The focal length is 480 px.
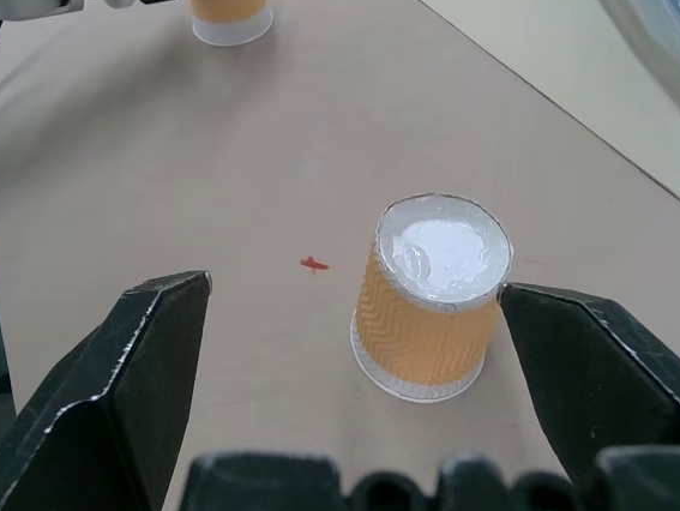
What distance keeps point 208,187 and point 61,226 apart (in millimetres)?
95

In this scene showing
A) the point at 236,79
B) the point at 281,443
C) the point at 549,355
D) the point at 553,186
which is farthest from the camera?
the point at 236,79

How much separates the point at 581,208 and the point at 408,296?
0.18 metres

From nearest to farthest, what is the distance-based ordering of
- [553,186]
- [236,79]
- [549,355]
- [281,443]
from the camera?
[549,355], [281,443], [553,186], [236,79]

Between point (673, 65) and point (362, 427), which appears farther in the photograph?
point (673, 65)

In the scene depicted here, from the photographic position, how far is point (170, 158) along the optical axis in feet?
1.08

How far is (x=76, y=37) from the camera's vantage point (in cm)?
41.5

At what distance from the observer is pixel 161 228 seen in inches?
11.64

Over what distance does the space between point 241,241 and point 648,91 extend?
1.059ft

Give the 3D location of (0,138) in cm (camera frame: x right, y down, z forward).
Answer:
(-25.1, -8.7, 34.3)

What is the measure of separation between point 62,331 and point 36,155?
0.15 metres

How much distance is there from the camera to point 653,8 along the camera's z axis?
1.215ft

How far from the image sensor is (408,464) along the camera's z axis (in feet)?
0.72

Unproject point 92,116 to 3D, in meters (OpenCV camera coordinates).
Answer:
(-0.187, -0.105, 0.355)

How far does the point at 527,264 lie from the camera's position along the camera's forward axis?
0.28m

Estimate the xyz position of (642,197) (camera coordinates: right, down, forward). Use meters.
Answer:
(0.193, -0.037, 0.310)

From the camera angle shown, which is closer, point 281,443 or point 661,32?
point 281,443

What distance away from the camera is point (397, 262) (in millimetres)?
185

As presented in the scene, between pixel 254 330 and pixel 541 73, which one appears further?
pixel 541 73

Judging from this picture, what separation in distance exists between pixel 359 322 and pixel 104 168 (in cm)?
21.6

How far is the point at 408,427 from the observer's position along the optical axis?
0.23m

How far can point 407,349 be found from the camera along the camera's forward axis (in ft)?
0.67

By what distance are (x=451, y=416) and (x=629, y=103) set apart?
0.920ft
